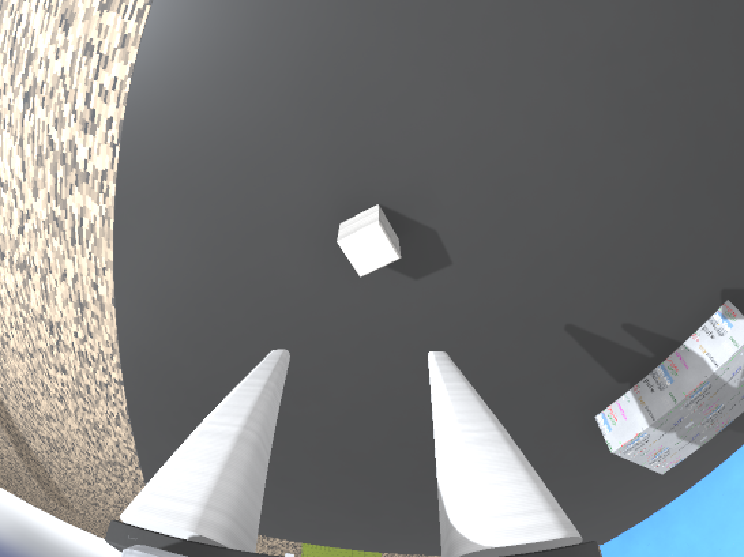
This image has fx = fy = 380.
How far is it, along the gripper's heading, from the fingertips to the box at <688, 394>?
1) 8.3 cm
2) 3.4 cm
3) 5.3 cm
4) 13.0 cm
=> 1) 8.3 cm
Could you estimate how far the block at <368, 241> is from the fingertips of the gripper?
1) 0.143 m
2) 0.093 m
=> 2) 0.093 m
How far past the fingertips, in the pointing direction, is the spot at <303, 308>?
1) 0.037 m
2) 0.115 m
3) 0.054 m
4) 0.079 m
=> 2) 0.115 m
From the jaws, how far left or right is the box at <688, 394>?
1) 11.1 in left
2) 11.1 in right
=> 2) 11.1 in right
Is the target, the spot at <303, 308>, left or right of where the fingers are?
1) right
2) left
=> 2) left
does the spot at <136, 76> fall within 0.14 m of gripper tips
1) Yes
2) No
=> 2) No
